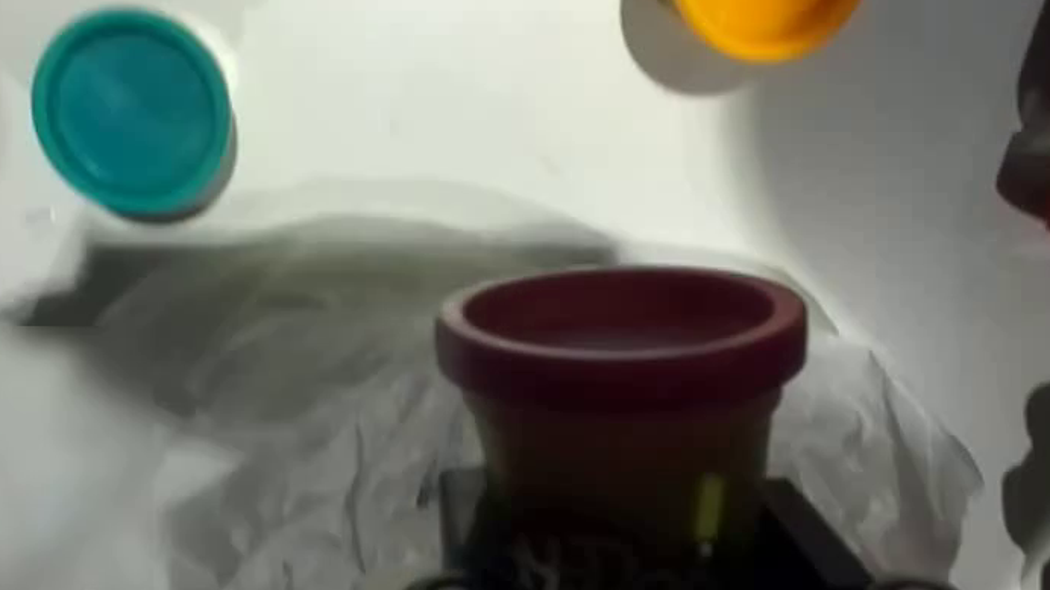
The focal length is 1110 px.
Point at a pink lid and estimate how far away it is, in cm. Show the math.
Position in the image: (606, 358)
Edge pixels: (436, 339), (806, 339)
Span in the image = 806 − 436 = 370 px
Real span ≈ 4.8 cm
Distance from the camera = focal length × real span ÷ span in the image = 1110 × 4.8 ÷ 370 = 14.4 cm
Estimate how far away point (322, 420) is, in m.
0.33
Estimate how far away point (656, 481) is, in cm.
13.9
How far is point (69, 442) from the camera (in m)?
0.38
